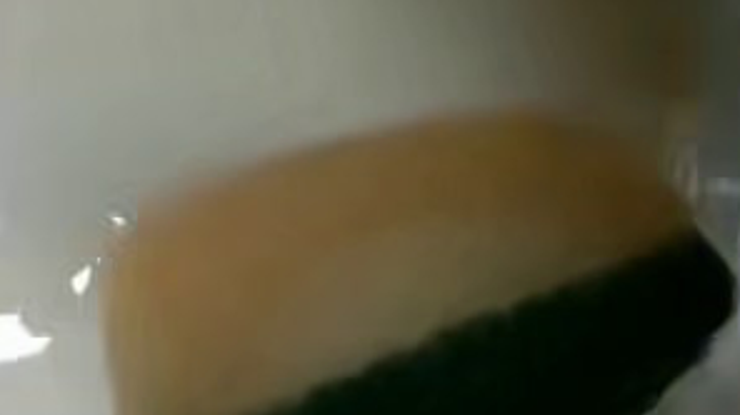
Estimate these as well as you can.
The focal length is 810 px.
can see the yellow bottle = False
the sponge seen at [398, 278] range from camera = 0.083 metres
